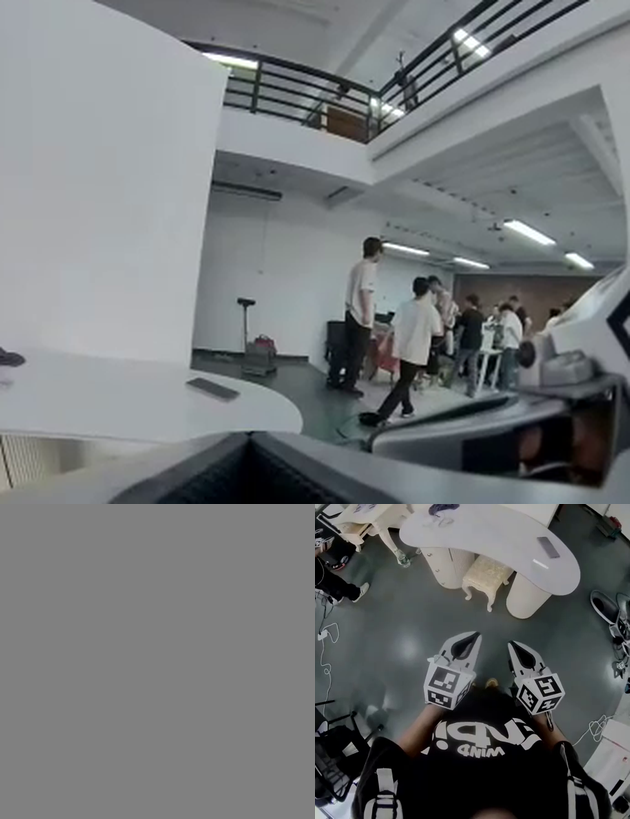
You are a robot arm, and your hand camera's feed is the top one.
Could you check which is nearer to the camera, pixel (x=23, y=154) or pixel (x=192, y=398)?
Pixel (x=192, y=398)
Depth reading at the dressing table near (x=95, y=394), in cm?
About 61.5 cm
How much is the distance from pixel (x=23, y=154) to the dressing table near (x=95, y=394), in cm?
About 132.9 cm
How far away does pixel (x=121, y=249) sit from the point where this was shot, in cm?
About 106.1 cm
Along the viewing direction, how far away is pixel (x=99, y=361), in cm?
About 91.3 cm
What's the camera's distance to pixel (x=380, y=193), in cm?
About 355.9 cm
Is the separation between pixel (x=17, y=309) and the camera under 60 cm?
Nope
